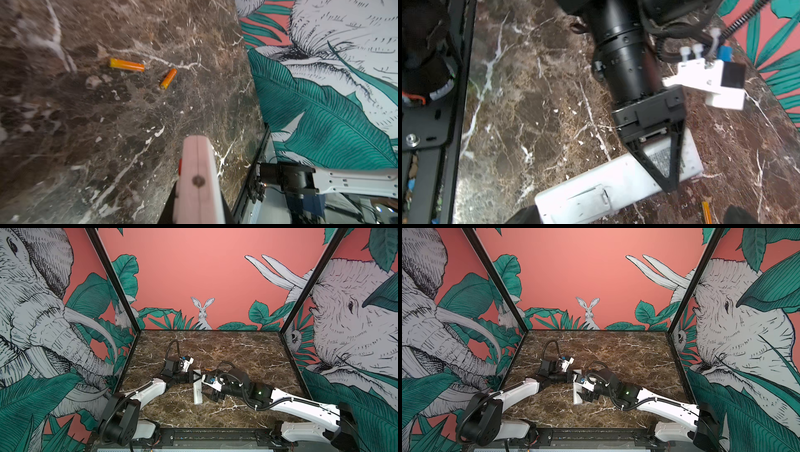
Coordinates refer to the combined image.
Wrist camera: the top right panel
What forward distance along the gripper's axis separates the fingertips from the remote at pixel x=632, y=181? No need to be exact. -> 0.10 m.
